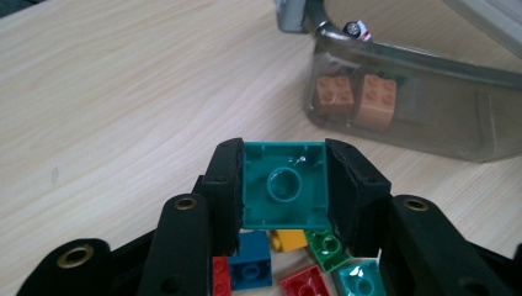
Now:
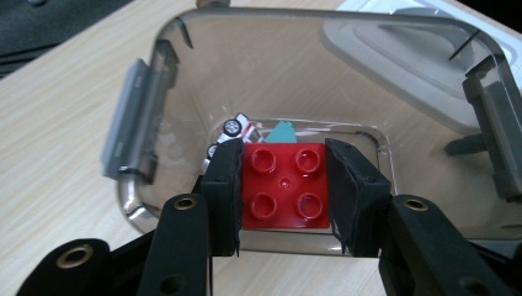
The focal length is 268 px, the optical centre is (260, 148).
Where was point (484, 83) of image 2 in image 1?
out of view
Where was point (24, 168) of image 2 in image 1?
[140, 45]
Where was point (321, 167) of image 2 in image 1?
moved
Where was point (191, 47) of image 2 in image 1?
out of view
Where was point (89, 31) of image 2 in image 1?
out of view
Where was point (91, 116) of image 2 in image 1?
[202, 12]
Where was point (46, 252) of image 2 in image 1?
[159, 116]
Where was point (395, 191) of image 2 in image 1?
[491, 125]
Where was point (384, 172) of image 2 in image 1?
[481, 107]
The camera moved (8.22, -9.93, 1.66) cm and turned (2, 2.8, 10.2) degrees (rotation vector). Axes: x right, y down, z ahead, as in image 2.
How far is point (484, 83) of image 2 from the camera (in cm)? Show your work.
In image 1: out of view, so can't triangulate
Depth ≈ 18.6 cm
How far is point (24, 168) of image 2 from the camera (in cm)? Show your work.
In image 1: (140, 45)
Lens distortion: small
Corrected for the turn = (140, 45) rotated by (-2, -2.8, -10.2) degrees = (110, 77)
Shift in y = 77 - 168 = -91 px
Pixels from centre = 77 - 148 = -71 px
Depth = (focal length · move down - pixels from centre · move ahead) / shift = (268 · (-9.93) - (-71) · 1.66) / (-91) = (-2661.24 - (-117.86)) / (-91) = -2543.38 / (-91) = 27.9 cm
